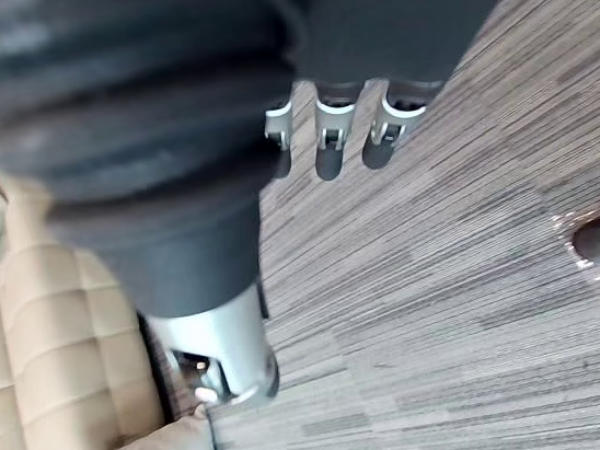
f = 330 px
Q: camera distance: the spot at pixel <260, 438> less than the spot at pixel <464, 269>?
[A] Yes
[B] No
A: B
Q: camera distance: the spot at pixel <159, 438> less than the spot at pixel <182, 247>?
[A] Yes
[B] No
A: B
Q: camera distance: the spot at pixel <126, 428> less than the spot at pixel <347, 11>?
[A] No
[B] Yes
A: A
